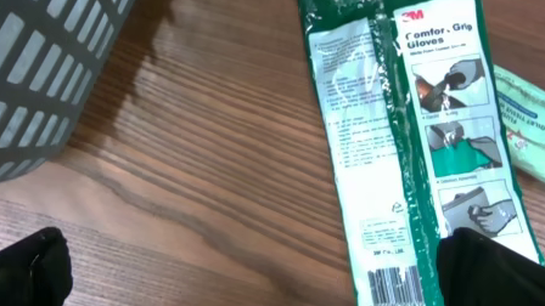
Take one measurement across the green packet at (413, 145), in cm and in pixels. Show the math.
Actual span: about 13.2 cm
Edges: (333, 164), (501, 126)
Span in the image = sqrt((501 - 333)^2 + (164 - 126)^2) = 172 px
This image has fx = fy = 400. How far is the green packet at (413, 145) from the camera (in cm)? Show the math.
Distance = focal length * actual span / span in the image = 400 * 13.2 / 172 = 30.7 cm
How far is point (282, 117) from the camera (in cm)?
32.7
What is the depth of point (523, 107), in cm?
31.0
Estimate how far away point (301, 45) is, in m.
0.337
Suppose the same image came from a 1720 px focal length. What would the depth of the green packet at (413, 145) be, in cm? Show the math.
Distance = focal length * actual span / span in the image = 1720 * 13.2 / 172 = 132.0 cm
